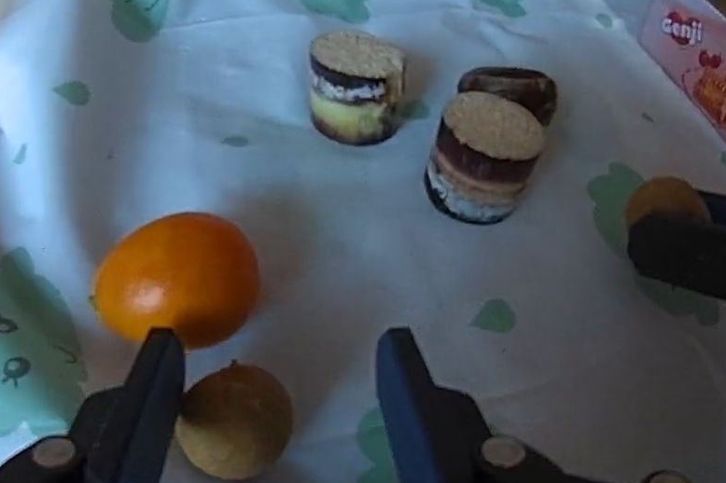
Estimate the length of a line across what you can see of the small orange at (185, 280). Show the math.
True size: about 4.0 cm
Opposite edges: (94, 280), (258, 280)
Size in the image = 258 - 94 = 164 px
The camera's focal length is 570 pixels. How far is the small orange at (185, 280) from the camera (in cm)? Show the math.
Depth = focal length * true size / size in the image = 570 * 4.0 / 164 = 13.9 cm
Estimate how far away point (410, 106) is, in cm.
21.4
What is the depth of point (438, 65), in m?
0.23
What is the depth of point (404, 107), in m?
0.21
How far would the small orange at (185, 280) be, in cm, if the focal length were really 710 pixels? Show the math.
Depth = focal length * true size / size in the image = 710 * 4.0 / 164 = 17.3 cm
